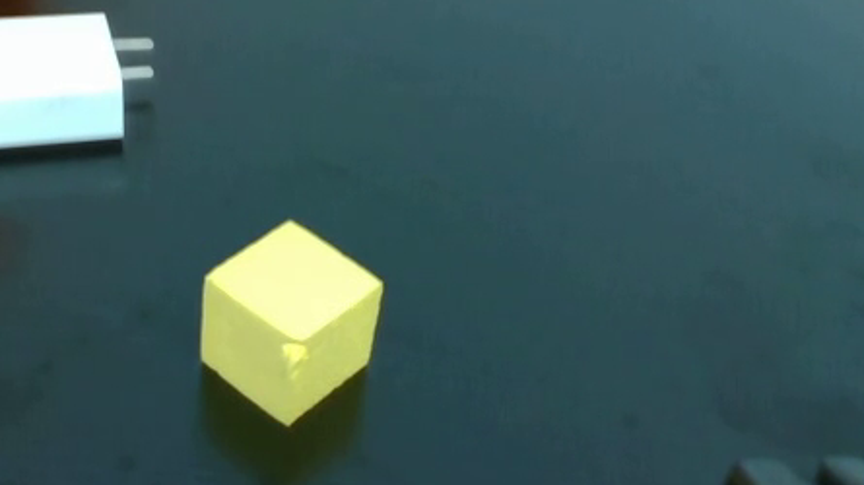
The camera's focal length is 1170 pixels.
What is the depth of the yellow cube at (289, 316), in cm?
35.2
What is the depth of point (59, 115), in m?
0.420
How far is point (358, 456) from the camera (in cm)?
34.3
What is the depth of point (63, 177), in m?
0.419
